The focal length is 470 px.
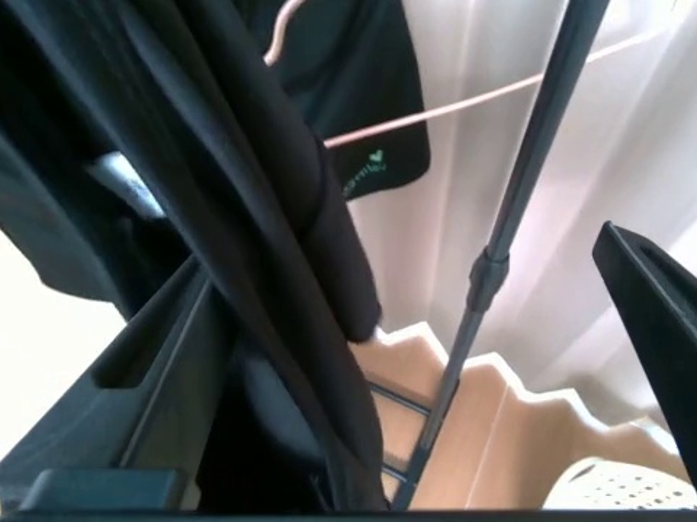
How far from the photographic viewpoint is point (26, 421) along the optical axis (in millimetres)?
1244

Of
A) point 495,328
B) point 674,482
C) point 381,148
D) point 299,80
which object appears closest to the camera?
point 299,80

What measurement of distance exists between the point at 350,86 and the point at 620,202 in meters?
0.418

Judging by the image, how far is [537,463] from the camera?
112.6 cm

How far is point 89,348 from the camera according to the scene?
1358mm

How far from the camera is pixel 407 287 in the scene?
1123 mm

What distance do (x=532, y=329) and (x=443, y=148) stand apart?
0.519 m

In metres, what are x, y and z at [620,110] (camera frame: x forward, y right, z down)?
(0.556, 0.340, -0.188)

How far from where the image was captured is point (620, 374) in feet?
3.208

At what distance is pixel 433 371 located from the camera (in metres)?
1.278

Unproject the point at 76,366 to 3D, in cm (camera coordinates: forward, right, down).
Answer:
(133.1, -72.6, 28.3)

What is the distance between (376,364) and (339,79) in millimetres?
919

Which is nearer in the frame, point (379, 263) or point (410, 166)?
point (410, 166)

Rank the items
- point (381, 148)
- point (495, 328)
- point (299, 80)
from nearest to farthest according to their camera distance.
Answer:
point (299, 80) → point (381, 148) → point (495, 328)

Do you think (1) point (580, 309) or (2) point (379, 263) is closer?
(1) point (580, 309)

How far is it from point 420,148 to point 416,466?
79.1 centimetres

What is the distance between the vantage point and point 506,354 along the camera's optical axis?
121.2 centimetres

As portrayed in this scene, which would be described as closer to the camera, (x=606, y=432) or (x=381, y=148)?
(x=381, y=148)

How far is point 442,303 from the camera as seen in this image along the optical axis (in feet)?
3.731

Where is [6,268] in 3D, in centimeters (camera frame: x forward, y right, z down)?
(151.1, -102.5, 2.4)

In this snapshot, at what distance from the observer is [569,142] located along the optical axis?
0.596 m

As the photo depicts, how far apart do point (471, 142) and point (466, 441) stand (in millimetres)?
800

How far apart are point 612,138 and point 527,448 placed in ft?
2.789
